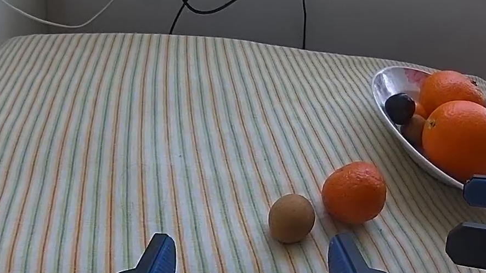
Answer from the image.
Query: To centre the mandarin located at x=354, y=192, which direction would be counterproductive to pan, left or right?
Result: Left
Query: To hold on to the part of the floral plate located at x=388, y=79 with a single half-width crop, which side should I cut away, right or left?
Result: Left
Query: Suppose the image is cut down the middle and the two halves trade places. Would the mandarin located at x=354, y=192 then sit in the left-hand half?
Result: Yes
